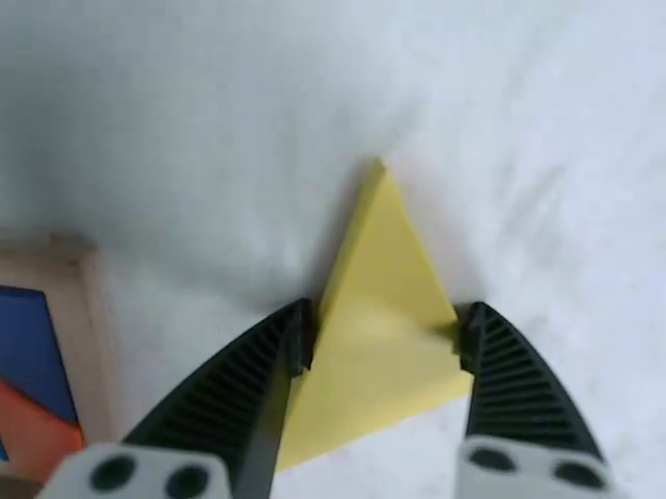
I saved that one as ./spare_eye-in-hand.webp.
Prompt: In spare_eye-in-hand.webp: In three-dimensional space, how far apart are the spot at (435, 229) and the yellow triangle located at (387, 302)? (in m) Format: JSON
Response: {"estimate_m": 0.020}

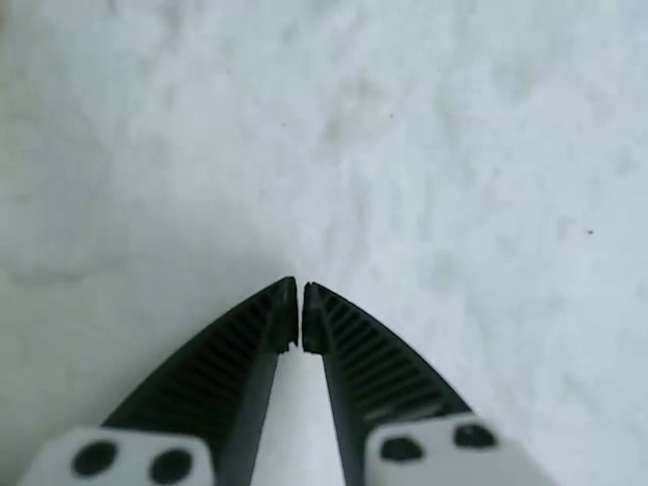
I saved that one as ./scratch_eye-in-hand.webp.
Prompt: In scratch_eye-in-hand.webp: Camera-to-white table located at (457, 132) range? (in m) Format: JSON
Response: {"estimate_m": 0.147}

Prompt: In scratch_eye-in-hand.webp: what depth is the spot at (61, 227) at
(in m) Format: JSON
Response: {"estimate_m": 0.136}

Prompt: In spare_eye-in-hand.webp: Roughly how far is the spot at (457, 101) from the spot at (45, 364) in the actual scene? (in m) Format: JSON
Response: {"estimate_m": 0.118}

